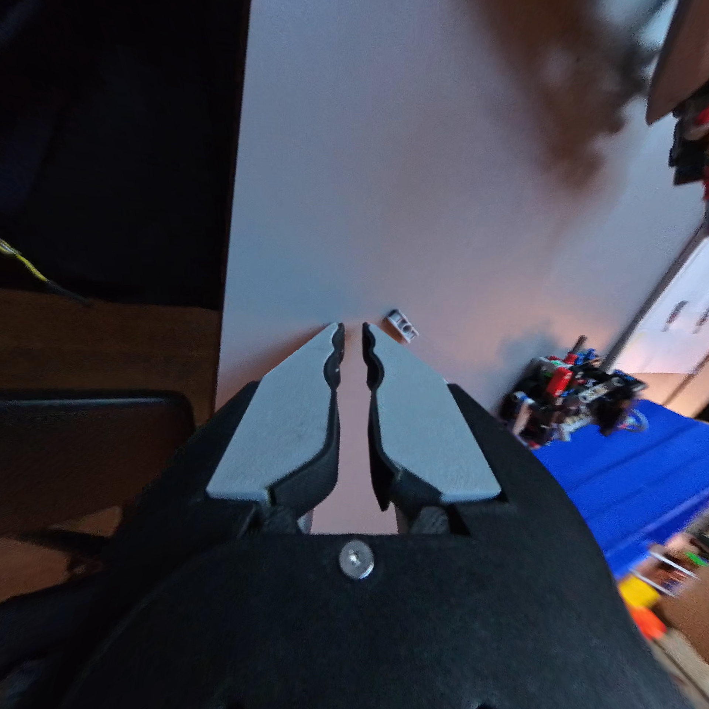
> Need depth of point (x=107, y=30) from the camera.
13.3 cm.
